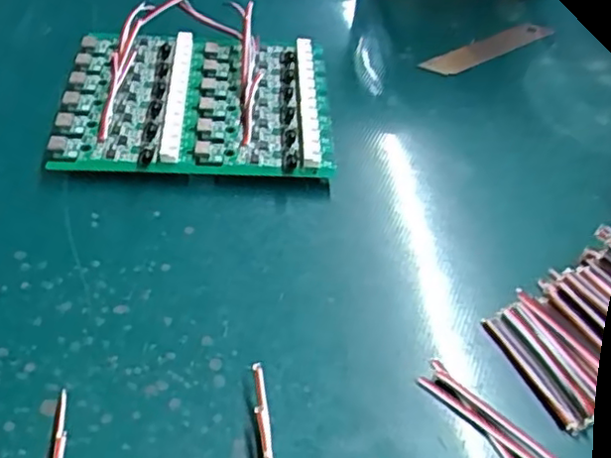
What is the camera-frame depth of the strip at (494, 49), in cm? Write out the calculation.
Edge pixels: (431, 71), (547, 27)
Physical size across the view ≈ 7.0 cm
Size in pixels = √((547 - 431)² + (71 - 27)²) = 124 px
Focal length ≈ 650 px
Depth = focal length × physical size / size in pixels = 650 × 7.0 / 124 = 36.7 cm
